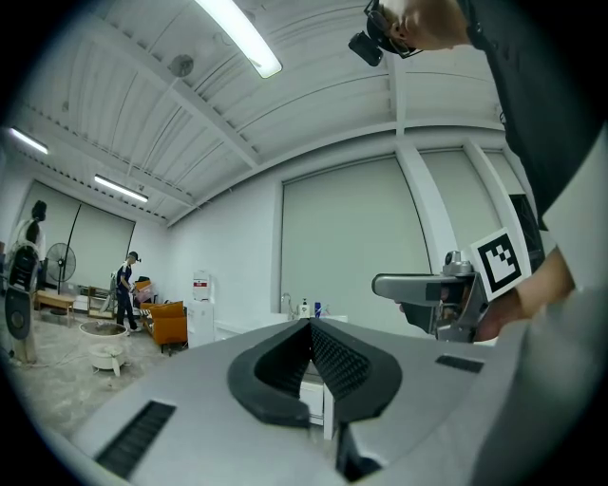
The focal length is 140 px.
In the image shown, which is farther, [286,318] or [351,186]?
[351,186]

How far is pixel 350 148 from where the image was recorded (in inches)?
56.76

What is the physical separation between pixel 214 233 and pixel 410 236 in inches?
103.23

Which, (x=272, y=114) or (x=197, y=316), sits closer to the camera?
(x=272, y=114)

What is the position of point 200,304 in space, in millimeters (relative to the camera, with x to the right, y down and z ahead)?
(-1343, 781, 1530)

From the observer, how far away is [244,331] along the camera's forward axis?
82.9cm

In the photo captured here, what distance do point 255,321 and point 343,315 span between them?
813mm

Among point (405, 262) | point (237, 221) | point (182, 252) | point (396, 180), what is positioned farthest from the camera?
point (182, 252)

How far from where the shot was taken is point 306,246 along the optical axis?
1.55 metres

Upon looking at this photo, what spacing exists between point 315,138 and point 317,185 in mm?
579

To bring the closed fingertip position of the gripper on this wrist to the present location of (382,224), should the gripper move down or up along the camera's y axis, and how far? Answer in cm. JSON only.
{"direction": "up", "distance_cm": 24.3}

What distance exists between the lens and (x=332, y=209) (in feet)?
5.05

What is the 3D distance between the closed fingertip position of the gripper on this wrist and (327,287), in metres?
1.31

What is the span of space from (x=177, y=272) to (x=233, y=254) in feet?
6.42

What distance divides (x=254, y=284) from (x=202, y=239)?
4.961 feet

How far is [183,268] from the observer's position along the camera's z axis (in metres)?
2.32

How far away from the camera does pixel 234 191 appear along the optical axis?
216.4 centimetres

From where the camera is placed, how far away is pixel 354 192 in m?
1.49

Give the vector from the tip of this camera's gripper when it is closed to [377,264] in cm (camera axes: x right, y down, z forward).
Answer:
(65.5, 13.4, 111.2)

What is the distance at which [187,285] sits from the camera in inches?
83.83

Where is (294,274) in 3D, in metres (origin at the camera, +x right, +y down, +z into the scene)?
(-0.120, 0.336, 1.525)

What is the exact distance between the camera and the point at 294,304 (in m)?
1.44

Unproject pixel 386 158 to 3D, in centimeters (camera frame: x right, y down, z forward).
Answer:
(95.9, -100.9, 141.9)

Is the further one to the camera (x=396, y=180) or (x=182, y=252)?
(x=182, y=252)

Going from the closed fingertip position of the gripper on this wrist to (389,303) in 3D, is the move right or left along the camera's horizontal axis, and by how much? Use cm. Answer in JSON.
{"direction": "right", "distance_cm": 73.1}

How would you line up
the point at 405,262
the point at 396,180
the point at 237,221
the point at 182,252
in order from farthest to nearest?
1. the point at 182,252
2. the point at 237,221
3. the point at 396,180
4. the point at 405,262

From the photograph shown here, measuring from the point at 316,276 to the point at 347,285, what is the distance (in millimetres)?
313
